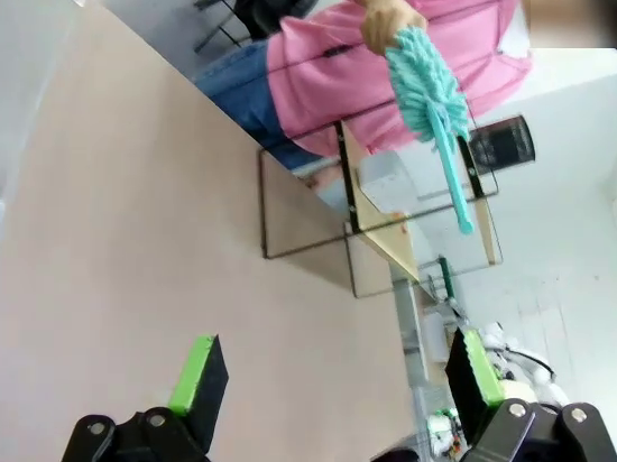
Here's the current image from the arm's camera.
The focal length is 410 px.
range to the spot at pixel (287,275): 69 cm
the spot at pixel (37,21) depth: 113 cm
shallower of the spot at pixel (535,343) and the spot at pixel (74,408): The spot at pixel (74,408)
closer to viewer the spot at pixel (241,242) vs the spot at pixel (344,422): The spot at pixel (241,242)
distance camera to the spot at pixel (260,426): 50 cm
the spot at pixel (241,242)–the spot at pixel (260,426) distance: 26 cm
